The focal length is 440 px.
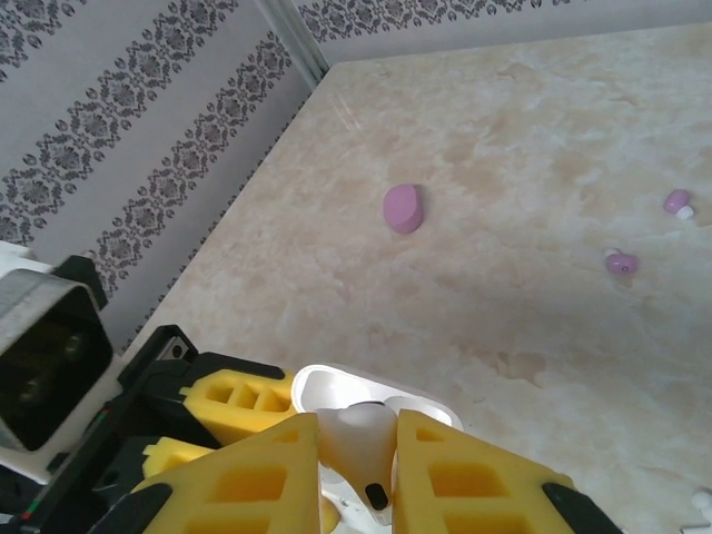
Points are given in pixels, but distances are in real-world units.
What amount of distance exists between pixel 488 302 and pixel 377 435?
0.343 m

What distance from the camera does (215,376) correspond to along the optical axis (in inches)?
6.83

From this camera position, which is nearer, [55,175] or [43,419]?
[43,419]

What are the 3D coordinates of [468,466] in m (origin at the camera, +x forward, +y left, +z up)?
(0.070, -0.018, -0.032)

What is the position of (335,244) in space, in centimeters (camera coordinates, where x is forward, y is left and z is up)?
(54.6, 2.6, 3.4)

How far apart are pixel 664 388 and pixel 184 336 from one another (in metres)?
0.320

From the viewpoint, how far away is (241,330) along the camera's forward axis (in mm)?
541

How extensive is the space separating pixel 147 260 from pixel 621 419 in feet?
2.182

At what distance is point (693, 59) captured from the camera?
0.441 metres

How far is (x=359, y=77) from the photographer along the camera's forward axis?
73.9 cm

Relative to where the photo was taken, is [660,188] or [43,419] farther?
[660,188]

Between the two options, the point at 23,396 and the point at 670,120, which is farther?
the point at 670,120

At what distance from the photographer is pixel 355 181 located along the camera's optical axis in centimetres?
59.2

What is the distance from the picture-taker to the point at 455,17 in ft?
2.039

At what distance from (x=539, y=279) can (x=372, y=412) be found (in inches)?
13.72

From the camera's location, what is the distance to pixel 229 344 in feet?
1.770

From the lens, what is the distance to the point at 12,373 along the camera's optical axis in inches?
4.67
